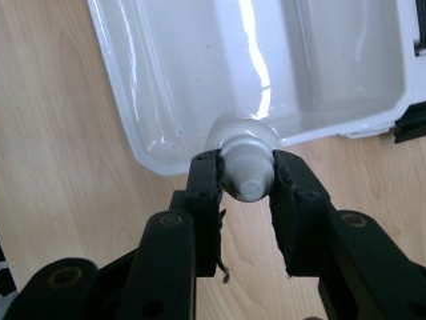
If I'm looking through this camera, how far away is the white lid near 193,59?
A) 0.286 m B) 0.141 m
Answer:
A) 0.286 m
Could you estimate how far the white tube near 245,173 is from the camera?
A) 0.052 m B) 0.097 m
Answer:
B) 0.097 m
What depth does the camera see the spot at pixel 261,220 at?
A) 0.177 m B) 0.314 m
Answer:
B) 0.314 m
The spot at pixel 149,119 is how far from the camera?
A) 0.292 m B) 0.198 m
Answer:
A) 0.292 m
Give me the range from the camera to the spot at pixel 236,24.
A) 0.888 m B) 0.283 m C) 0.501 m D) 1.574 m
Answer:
B) 0.283 m
